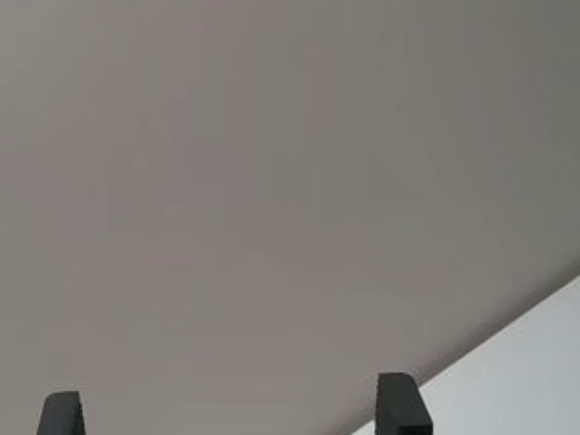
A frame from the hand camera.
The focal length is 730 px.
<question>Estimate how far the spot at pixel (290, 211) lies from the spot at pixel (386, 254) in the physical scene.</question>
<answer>83 millimetres</answer>
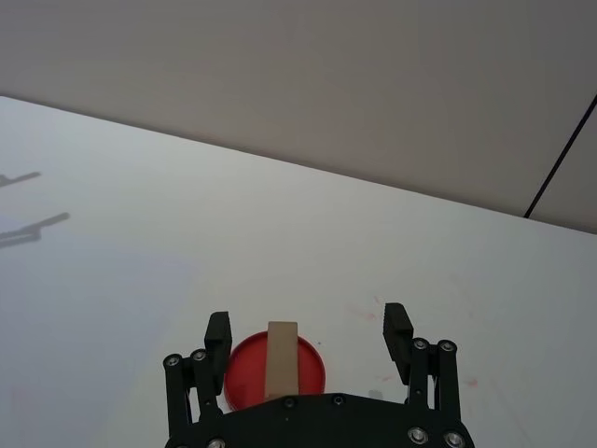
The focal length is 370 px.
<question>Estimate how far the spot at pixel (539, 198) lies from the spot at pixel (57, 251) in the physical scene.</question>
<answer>469 millimetres</answer>
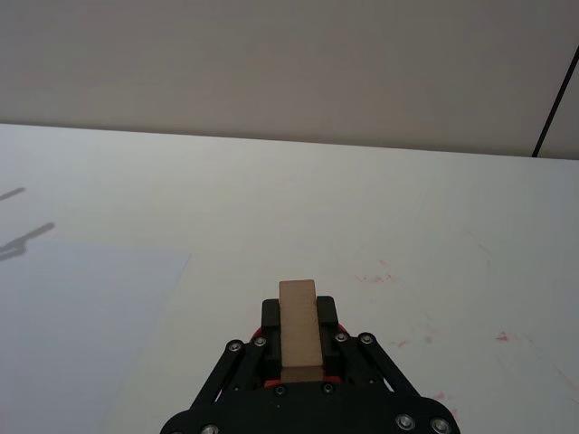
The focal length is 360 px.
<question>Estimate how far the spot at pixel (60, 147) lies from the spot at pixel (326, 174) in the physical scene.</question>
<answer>325 millimetres</answer>
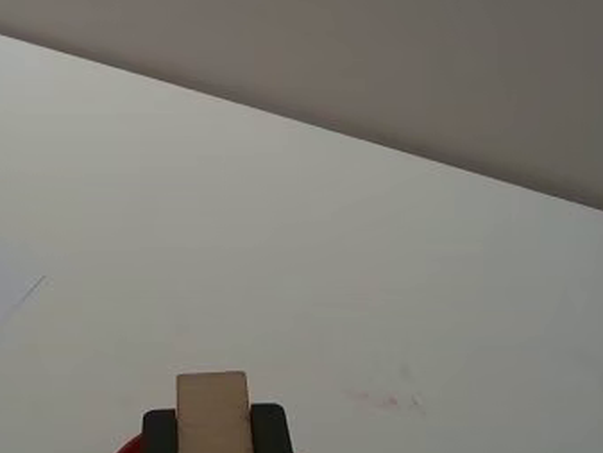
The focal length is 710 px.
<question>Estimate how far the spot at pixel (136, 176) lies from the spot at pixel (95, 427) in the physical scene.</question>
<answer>148 millimetres</answer>
